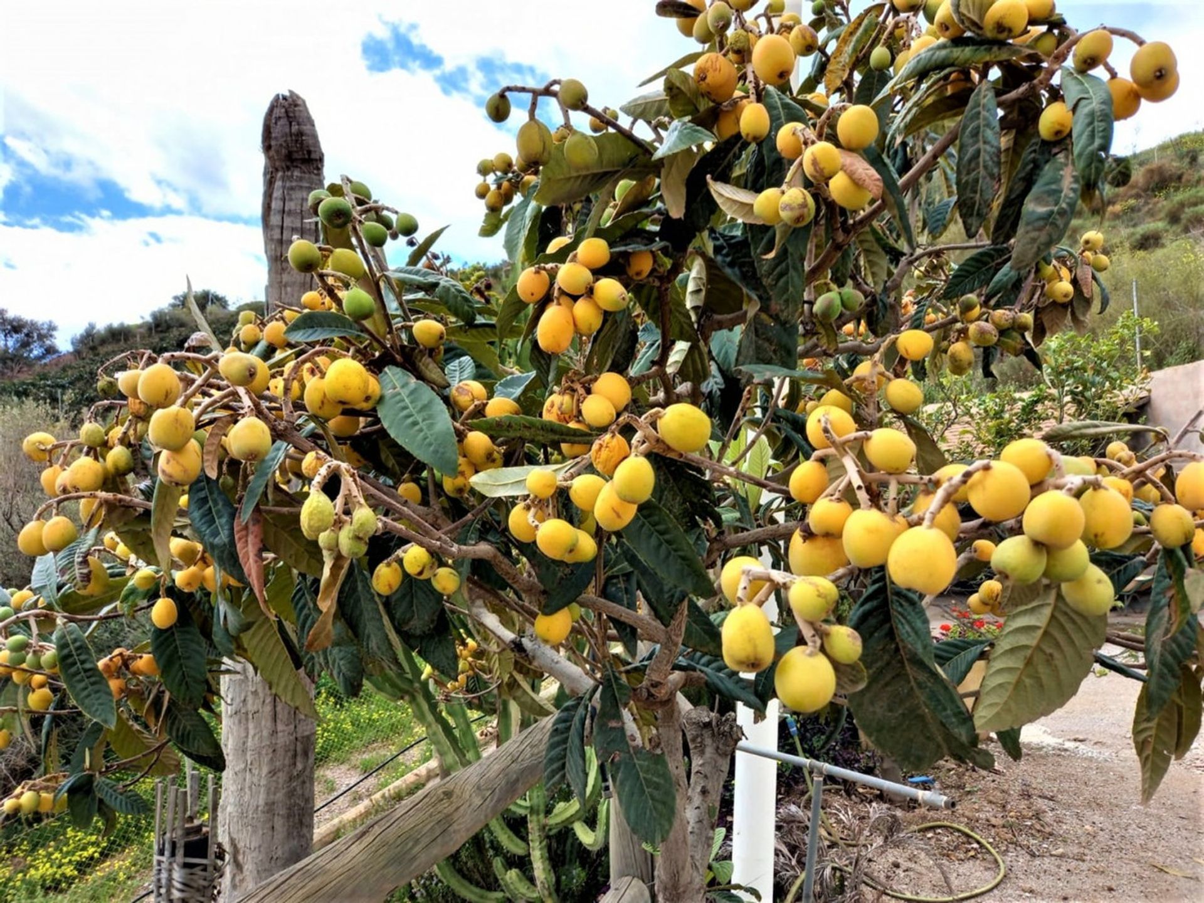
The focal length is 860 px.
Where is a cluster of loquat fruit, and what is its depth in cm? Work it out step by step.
Location: (580, 289)
Edge pixels: (537, 323), (648, 251)
Apparent size = sqrt((648 - 537)^2 + (323 - 251)^2) = 132 px
Real size ≈ 12.3 cm
Depth = focal length * real size / apparent size = 860 * 12.3 / 132 = 80.1 cm
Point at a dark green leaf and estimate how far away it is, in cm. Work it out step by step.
Location: (907, 685)
Edge pixels: (871, 587), (935, 760)
Apparent size = sqrt((935 - 871)^2 + (760 - 587)^2) = 184 px
Real size ≈ 14.8 cm
Depth = focal length * real size / apparent size = 860 * 14.8 / 184 = 69.2 cm
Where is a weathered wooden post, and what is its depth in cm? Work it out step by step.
Location: (288, 190)
Edge pixels: (278, 303), (290, 91)
Apparent size = sqrt((290 - 278)^2 + (303 - 91)^2) = 212 px
Real size ≈ 37.2 cm
Depth = focal length * real size / apparent size = 860 * 37.2 / 212 = 150.9 cm
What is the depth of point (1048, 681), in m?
0.65
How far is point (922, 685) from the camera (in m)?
0.69
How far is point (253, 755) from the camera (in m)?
1.52
